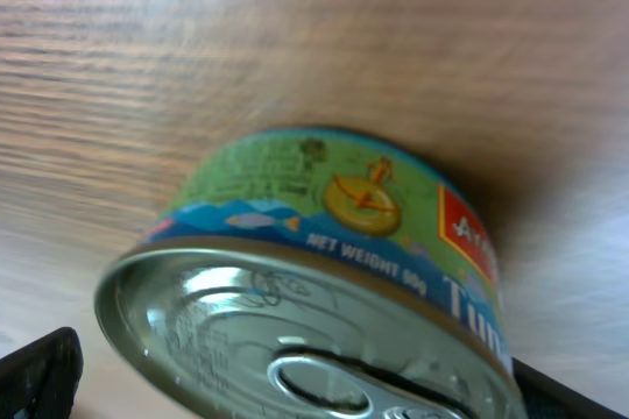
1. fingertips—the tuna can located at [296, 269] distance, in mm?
approximately 51 mm
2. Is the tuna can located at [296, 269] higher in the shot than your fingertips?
yes
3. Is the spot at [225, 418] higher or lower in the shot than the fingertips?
lower
